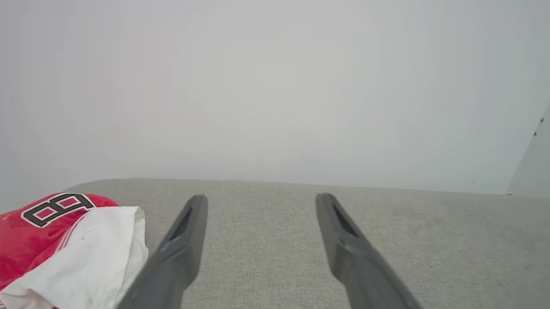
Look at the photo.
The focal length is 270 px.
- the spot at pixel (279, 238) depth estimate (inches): 12
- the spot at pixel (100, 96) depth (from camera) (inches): 20
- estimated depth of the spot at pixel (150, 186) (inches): 16
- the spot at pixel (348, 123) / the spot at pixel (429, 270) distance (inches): 14
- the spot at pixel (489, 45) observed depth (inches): 21
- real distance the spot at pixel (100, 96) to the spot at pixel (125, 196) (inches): 10
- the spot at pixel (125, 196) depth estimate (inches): 15
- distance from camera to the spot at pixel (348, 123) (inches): 23
